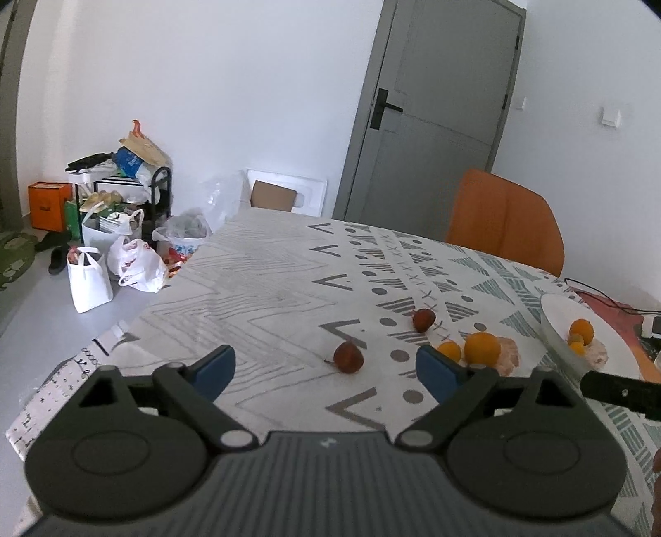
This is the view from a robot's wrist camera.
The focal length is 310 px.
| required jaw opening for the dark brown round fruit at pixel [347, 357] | 2cm |
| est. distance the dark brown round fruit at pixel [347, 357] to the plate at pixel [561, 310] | 37cm |
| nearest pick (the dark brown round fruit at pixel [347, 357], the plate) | the dark brown round fruit |
